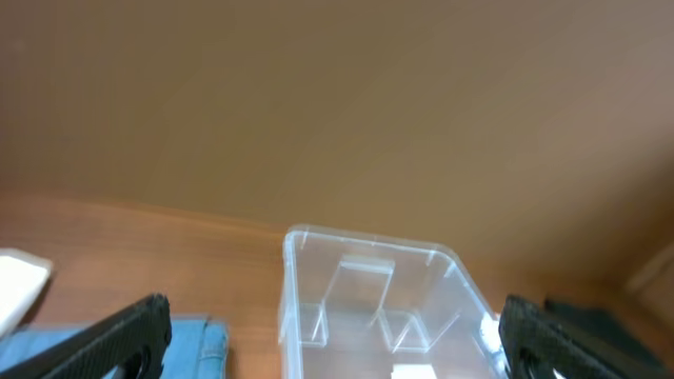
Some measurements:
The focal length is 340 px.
**Question:** Is the spot at pixel (x=282, y=52) further back in the scene than the spot at pixel (x=504, y=292)? Answer yes or no.
**Answer:** No.

**Question:** Estimate the camera's range to the spot at pixel (x=51, y=301). Roughly is fine. Answer in a sentence.
**Answer:** From the viewpoint of this photo, the spot at pixel (x=51, y=301) is 44 cm away.

**Question:** Which is closer: the spot at pixel (x=455, y=306), the spot at pixel (x=537, y=66)? Answer in a sentence.
**Answer:** The nearer to the camera, of the spot at pixel (x=455, y=306) and the spot at pixel (x=537, y=66), is the spot at pixel (x=455, y=306).

**Question:** the depth at the spot at pixel (x=351, y=23)? Roughly is fine. Answer in a sentence.
**Answer:** The camera sees the spot at pixel (x=351, y=23) at a depth of 52 cm.

**Question:** What's the depth to the spot at pixel (x=364, y=96)? Roughly is fine. Answer in a sentence.
**Answer:** The range from the camera to the spot at pixel (x=364, y=96) is 58 cm.

